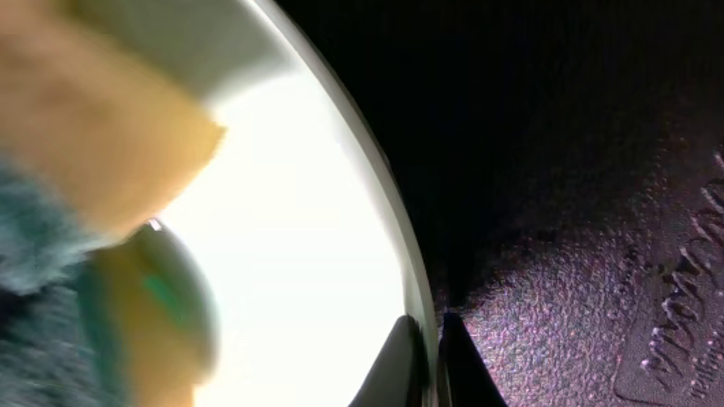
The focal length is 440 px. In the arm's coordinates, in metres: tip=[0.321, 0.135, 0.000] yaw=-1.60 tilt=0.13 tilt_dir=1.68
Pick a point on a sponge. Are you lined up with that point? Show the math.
Sponge: pixel (73, 152)
Spot straight below the gripper: (427, 329)
Gap right in the image: about -0.075 m
Gap up in the image: about 0.040 m
Image right, in the arm's axes = (cos(yaw), sin(yaw)) = (cos(-1.60), sin(-1.60)) = (-0.029, -1.000)
Image up, in the arm's axes = (-sin(yaw), cos(yaw)) = (1.000, -0.029)
Move = gap right * image right + gap up * image up = -0.075 * (-0.029, -1.000) + 0.040 * (1.000, -0.029) = (0.042, 0.074) m
Goal = tip + move = (0.321, 0.135) + (0.042, 0.074) = (0.363, 0.209) m
Length of the move = sqrt(0.042^2 + 0.074^2) = 0.085 m
Lined up (within 0.02 m)? 0.085 >= 0.02, so no
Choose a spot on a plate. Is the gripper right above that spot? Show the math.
Plate: pixel (306, 247)
Spot straight below the gripper: (427, 329)
Gap right in the image: about -0.027 m
Gap up in the image: about 0.019 m
Image right, in the arm's axes = (cos(yaw), sin(yaw)) = (cos(-1.60), sin(-1.60)) = (-0.029, -1.000)
Image up, in the arm's axes = (-sin(yaw), cos(yaw)) = (1.000, -0.029)
Move = gap right * image right + gap up * image up = -0.027 * (-0.029, -1.000) + 0.019 * (1.000, -0.029) = (0.020, 0.026) m
Goal = tip + move = (0.321, 0.135) + (0.020, 0.026) = (0.341, 0.161) m
Length of the move = sqrt(0.020^2 + 0.026^2) = 0.033 m
Lined up (within 0.02 m)? 0.033 >= 0.02, so no
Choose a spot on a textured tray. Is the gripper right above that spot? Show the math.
Textured tray: pixel (646, 152)
Spot straight below the gripper: (427, 329)
Gap right in the image: about 0.039 m
Gap up in the image: about 0.045 m
Image right, in the arm's axes = (cos(yaw), sin(yaw)) = (cos(-1.60), sin(-1.60)) = (-0.029, -1.000)
Image up, in the arm's axes = (-sin(yaw), cos(yaw)) = (1.000, -0.029)
Move = gap right * image right + gap up * image up = 0.039 * (-0.029, -1.000) + 0.045 * (1.000, -0.029) = (0.044, -0.040) m
Goal = tip + move = (0.321, 0.135) + (0.044, -0.040) = (0.365, 0.095) m
Length of the move = sqrt(0.044^2 + (-0.040)^2) = 0.059 m
Lined up (within 0.02 m)? 0.059 >= 0.02, so no
